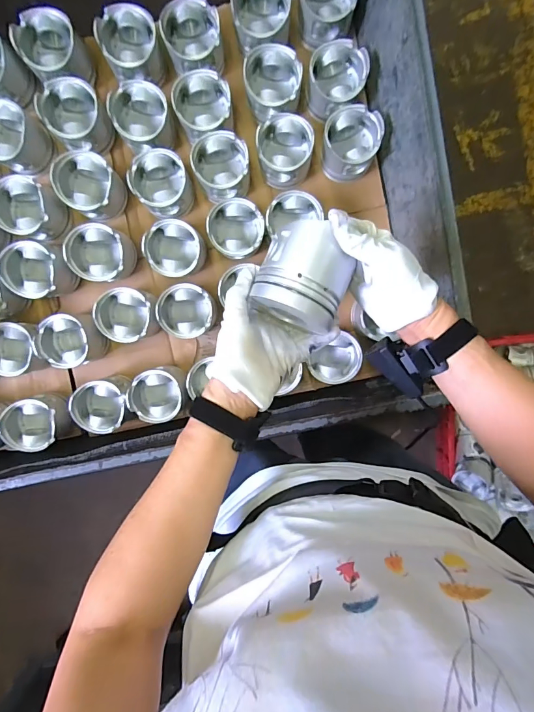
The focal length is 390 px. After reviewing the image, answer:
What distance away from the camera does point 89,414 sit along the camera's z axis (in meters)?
0.69

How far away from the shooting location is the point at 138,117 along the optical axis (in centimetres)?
67.7

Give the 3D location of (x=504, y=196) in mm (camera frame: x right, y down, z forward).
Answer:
(725, -486, 1192)

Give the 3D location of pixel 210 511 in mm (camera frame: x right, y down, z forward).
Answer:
(-50, 139, 347)

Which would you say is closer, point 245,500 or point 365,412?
point 245,500

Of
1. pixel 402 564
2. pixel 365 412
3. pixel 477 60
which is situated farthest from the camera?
pixel 477 60

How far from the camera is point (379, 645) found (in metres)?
0.18

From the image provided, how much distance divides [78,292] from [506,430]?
692 millimetres

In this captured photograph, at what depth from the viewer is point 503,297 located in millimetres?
1244

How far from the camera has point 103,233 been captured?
25.38 inches

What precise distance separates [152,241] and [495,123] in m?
1.13

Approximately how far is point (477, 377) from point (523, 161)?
46.43 inches

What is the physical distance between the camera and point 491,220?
3.989 ft

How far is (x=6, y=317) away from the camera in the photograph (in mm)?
694

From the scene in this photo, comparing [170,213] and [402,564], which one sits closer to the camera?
[402,564]

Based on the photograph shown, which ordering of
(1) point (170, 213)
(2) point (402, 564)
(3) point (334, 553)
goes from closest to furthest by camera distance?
(2) point (402, 564)
(3) point (334, 553)
(1) point (170, 213)

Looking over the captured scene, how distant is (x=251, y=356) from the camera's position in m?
0.38

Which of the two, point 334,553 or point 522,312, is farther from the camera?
point 522,312

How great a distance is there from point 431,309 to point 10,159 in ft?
2.24

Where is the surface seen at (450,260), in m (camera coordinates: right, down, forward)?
(0.258, -0.134, 0.550)

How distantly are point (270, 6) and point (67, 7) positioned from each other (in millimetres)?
336

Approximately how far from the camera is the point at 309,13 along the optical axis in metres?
0.63

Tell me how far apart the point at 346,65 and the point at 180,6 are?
282 millimetres
